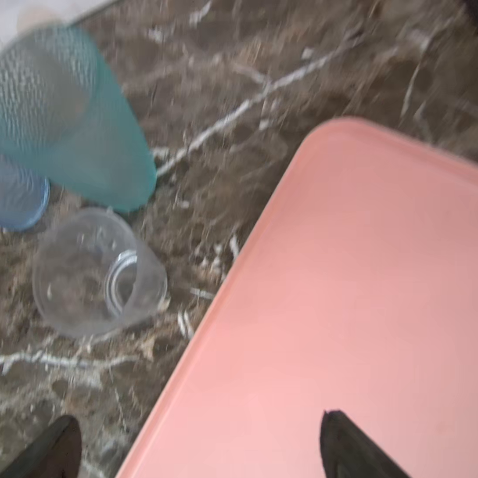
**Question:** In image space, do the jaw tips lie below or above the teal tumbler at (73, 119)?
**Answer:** In the photo, the jaw tips are below the teal tumbler at (73, 119).

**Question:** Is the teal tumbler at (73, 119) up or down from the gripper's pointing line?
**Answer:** Shift up.

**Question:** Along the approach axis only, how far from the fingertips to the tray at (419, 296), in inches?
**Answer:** The tray at (419, 296): 4.3 in.

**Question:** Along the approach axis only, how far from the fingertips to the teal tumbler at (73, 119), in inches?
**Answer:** The teal tumbler at (73, 119): 4.6 in.

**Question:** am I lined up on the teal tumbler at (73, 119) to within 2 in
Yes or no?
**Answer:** no

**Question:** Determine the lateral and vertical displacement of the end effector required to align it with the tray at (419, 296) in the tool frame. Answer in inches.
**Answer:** Move 6.1 in right and 1.0 in down.

